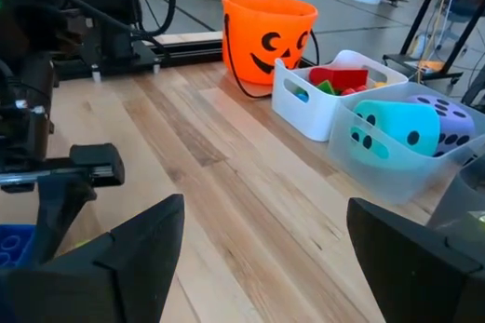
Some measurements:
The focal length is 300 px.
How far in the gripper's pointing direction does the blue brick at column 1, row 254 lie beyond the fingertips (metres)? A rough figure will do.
The blue brick at column 1, row 254 is 0.10 metres ahead.

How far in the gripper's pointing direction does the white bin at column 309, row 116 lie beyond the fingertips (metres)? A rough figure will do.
The white bin at column 309, row 116 is 0.34 metres ahead.

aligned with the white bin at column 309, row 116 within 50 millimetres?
nope

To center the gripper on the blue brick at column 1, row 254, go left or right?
From what I can see, left.

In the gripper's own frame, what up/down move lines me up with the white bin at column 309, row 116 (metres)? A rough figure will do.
The gripper should go 0.05 metres down.

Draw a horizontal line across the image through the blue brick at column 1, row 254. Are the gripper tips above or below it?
In the image, the gripper tips are above the blue brick at column 1, row 254.

